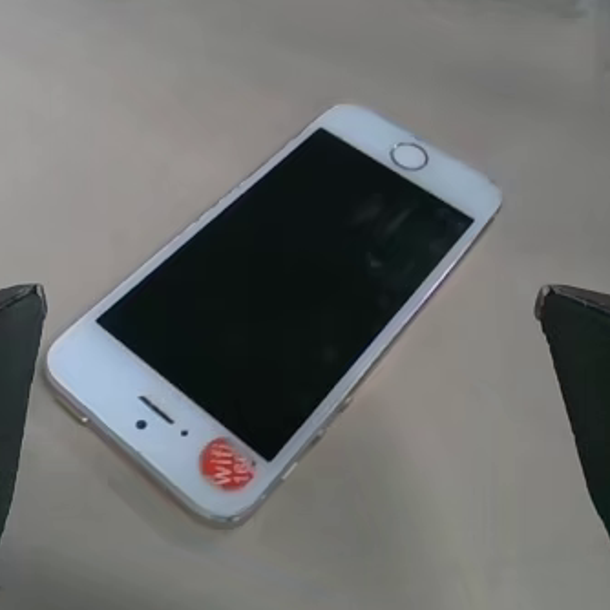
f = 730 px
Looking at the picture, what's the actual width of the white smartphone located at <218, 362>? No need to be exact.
2 inches
